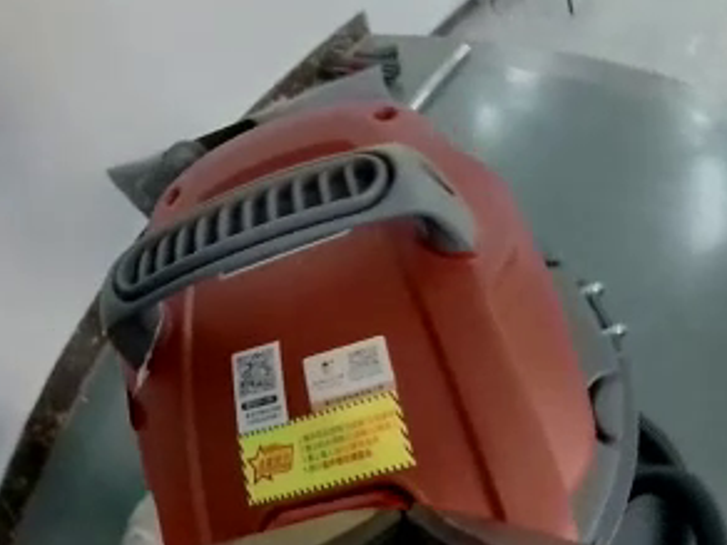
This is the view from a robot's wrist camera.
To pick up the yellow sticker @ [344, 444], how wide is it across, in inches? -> 1.0 inches
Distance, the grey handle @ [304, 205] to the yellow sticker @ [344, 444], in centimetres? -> They're about 7.9 centimetres apart.
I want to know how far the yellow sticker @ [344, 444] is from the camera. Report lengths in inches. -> 4.8 inches or so.
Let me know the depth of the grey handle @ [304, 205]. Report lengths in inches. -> Somewhere near 4.4 inches.
